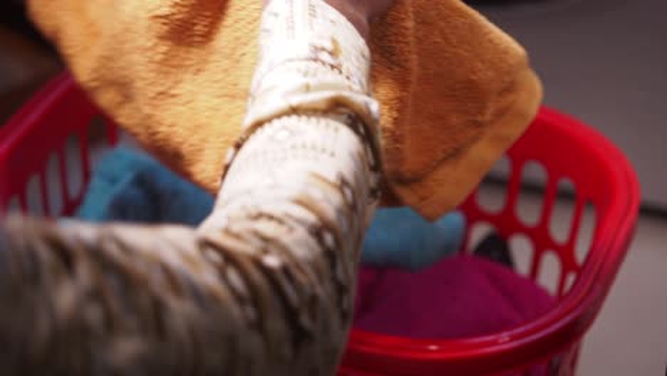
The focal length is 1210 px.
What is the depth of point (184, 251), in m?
0.649
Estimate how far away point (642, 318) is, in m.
0.983
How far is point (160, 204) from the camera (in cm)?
119.6
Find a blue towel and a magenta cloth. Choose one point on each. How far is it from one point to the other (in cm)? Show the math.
Blue towel: pixel (191, 204), depth ≈ 116.7 cm
Magenta cloth: pixel (448, 299), depth ≈ 110.7 cm
Gap in the image plane ≈ 25.8 cm
Depth gap = 116.7 − 110.7 = 6.0 cm
Straight-line distance = √(gap in the image plane² + depth gap²) = √(25.8² + 6.0²) = 26.5 cm
